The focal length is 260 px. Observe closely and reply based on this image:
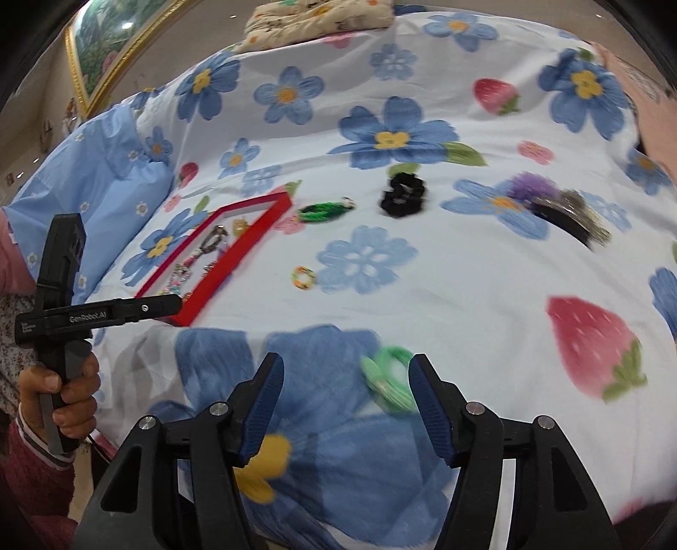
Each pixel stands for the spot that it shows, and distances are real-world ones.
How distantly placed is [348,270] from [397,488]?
211mm

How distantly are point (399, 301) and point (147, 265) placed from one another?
22.81 inches

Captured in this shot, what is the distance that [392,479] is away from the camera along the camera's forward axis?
0.12 m

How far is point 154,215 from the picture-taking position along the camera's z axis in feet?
2.20

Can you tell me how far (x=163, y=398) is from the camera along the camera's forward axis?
7.83 inches

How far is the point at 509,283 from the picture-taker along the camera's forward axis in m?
0.20

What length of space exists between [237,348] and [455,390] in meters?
0.18

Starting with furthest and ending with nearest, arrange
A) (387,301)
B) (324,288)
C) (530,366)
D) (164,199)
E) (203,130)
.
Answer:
(164,199), (203,130), (324,288), (387,301), (530,366)

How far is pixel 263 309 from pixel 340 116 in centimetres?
51.2

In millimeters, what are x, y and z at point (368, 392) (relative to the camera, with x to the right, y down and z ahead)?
(17, 68, 165)

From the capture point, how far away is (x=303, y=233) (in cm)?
35.3

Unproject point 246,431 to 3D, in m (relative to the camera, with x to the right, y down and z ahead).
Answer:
(-0.029, 0.042, 0.066)

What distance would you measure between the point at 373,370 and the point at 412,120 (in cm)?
56.1

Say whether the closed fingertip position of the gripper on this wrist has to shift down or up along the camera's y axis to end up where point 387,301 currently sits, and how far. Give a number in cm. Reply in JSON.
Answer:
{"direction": "up", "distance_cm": 2.7}

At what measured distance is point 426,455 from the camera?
0.12 meters

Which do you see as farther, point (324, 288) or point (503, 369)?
point (324, 288)

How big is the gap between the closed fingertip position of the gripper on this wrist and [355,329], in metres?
0.08

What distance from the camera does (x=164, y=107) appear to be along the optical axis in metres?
0.55

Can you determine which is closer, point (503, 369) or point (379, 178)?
point (503, 369)

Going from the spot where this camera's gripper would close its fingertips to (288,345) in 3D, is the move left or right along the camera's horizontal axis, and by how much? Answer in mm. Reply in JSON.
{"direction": "left", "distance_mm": 43}

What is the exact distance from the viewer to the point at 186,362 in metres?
0.21

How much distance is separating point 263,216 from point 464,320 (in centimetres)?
32.2

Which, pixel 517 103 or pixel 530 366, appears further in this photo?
pixel 517 103

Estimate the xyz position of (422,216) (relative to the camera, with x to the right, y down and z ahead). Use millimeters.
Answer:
(96, -90, 298)

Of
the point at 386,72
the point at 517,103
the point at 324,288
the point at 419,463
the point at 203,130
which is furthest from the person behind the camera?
the point at 203,130

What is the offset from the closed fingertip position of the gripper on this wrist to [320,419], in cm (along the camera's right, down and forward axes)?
(-1.7, 5.0, 3.2)

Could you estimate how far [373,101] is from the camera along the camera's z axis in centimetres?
49.1
